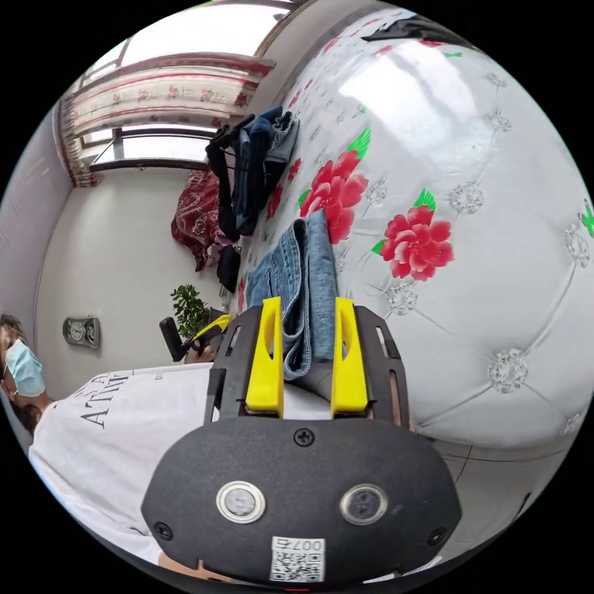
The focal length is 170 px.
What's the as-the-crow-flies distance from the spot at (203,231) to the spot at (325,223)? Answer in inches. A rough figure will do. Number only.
50
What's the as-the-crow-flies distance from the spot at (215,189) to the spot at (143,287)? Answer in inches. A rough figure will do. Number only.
40
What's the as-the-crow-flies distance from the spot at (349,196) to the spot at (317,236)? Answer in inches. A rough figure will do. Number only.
3
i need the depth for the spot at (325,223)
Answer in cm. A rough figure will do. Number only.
24
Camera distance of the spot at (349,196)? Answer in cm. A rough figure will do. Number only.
21
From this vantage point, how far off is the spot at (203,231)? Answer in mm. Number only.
1138
